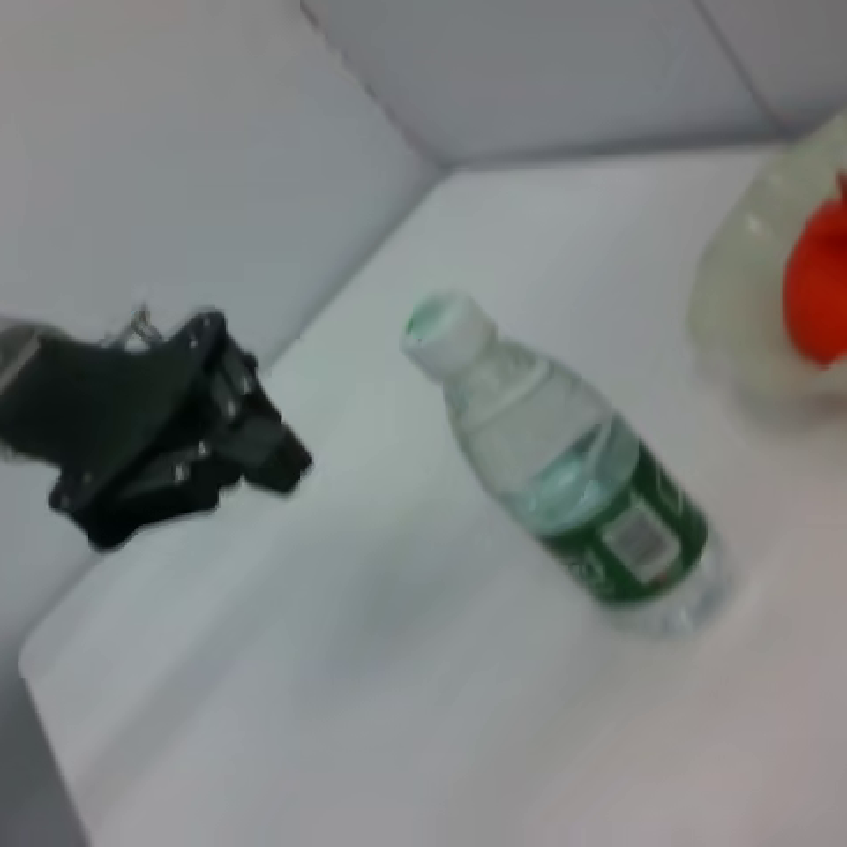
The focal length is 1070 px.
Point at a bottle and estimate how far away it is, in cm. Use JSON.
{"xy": [549, 449], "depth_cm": 40.1}
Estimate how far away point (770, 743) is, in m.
0.385
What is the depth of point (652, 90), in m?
0.725
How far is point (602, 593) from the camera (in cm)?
43.8
